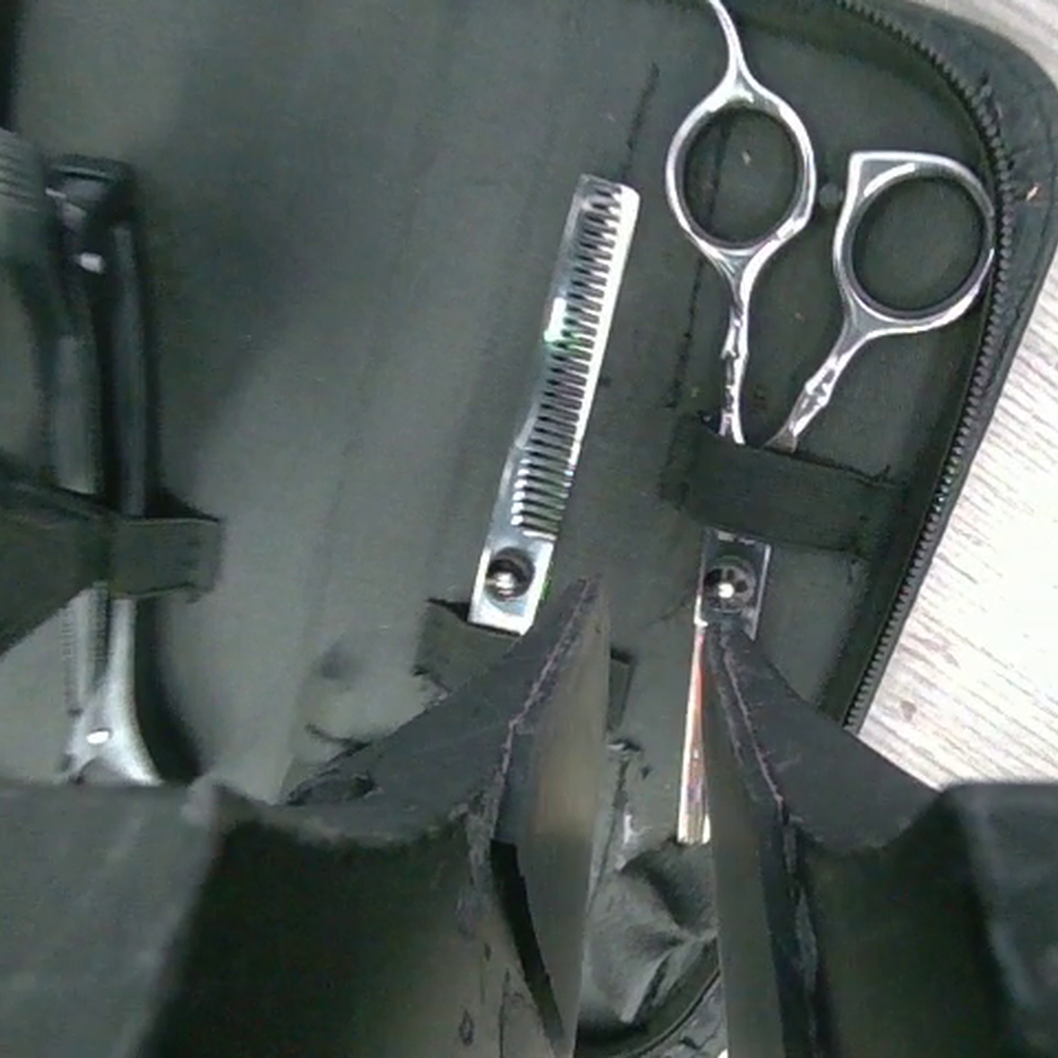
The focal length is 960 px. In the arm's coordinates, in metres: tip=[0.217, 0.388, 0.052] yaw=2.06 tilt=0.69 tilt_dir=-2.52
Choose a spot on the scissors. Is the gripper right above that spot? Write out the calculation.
Scissors: at (732, 571)
Spot straight below the gripper: (658, 593)
Gap right in the picture ≈ 0.013 m
Gap up in the picture ≈ 0.005 m
Picture right, in the arm's axes = (cos(yaw), sin(yaw)) = (cos(2.06), sin(2.06)) = (-0.470, 0.883)
Picture up, in the arm's axes = (-sin(yaw), cos(yaw)) = (-0.883, -0.470)
Move = gap right × picture right + gap up × picture up = 0.013 × (-0.470, 0.883) + 0.005 × (-0.883, -0.470) = (-0.011, 0.009) m
Goal = tip + move = (0.217, 0.388) + (-0.011, 0.009) = (0.206, 0.397) m
Distance to move = √((-0.011)² + 0.009²) = 0.014 m
Lined up (within 0.02 m)? 0.014 < 0.02, so yes
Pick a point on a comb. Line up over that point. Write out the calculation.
Comb: at (602, 214)
Spot straight below the gripper: (658, 593)
Gap right in the picture ≈ -0.010 m
Gap up in the picture ≈ 0.068 m
Picture right, in the arm's axes = (cos(yaw), sin(yaw)) = (cos(2.06), sin(2.06)) = (-0.470, 0.883)
Picture up, in the arm's axes = (-sin(yaw), cos(yaw)) = (-0.883, -0.470)
Move = gap right × picture right + gap up × picture up = -0.010 × (-0.470, 0.883) + 0.068 × (-0.883, -0.470) = (-0.055, -0.041) m
Goal = tip + move = (0.217, 0.388) + (-0.055, -0.041) = (0.162, 0.347) m
Distance to move = √((-0.055)² + (-0.041)²) = 0.069 m
Lined up before the move (within 0.02 m)? 0.069 ≥ 0.02, so no
